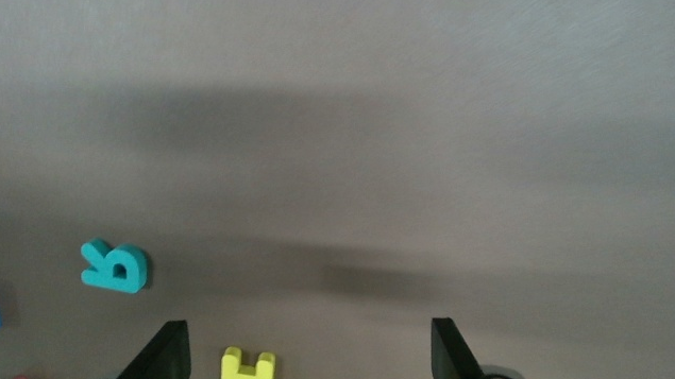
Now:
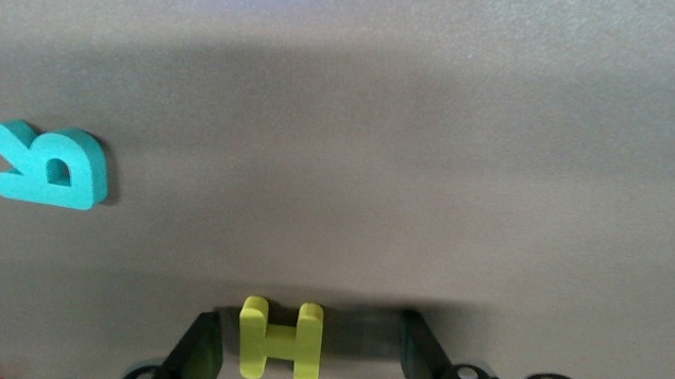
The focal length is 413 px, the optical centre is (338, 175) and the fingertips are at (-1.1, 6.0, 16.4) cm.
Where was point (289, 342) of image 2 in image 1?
[252, 377]
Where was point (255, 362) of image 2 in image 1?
out of view
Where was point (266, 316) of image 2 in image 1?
[239, 360]
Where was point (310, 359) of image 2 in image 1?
out of view
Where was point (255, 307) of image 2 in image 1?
[232, 354]
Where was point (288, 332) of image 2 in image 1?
[252, 370]
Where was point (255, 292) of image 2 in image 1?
[234, 343]
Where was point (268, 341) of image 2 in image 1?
[239, 376]
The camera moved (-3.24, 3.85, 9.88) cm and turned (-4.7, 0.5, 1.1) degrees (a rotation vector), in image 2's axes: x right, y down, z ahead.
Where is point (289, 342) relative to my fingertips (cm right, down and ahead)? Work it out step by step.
Same point in image 1: (252, 377)
Lens distortion: small
Corrected for the turn = (252, 377) rotated by (4.7, -0.5, -1.1) degrees = (255, 338)
Shift in x = 255 - 289 = -34 px
Pixels from centre = 255 - 338 = -83 px
Depth = (focal length * move right - pixels from centre * move ahead) / shift = (413 * (-3.24) - (-83) * 9.88) / (-34) = (-1338.12 - (-820.04)) / (-34) = -518.08 / (-34) = 15.2 cm
Right of the camera = (x - centre x) * depth / focal length = (289 - 338) * 15.2 / 413 = -1.8 cm
Down from the camera = (y - centre y) * depth / focal length = (342 - 175) * 15.2 / 413 = 6.1 cm
From the fingertips = (right, down, depth) - fingertips = (-1.8, 6.1, 15.2) - (-1.1, 6.0, 16.4) = (-0.7, 0.1, -1.2) cm
Between the fingers? yes
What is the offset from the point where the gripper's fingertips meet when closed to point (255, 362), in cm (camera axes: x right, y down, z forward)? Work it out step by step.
Same point in image 1: out of view, so can't triangulate
Depth ≈ 14.6 cm
Right of the camera = (x - centre x) * depth / focal length = (255 - 338) * 14.6 / 413 = -2.9 cm
Down from the camera = (y - centre y) * depth / focal length = (362 - 175) * 14.6 / 413 = 6.6 cm
From the fingertips = (right, down, depth) - fingertips = (-2.9, 6.6, 14.6) - (-1.1, 6.0, 16.4) = (-1.8, 0.6, -1.8) cm
Between the fingers? yes
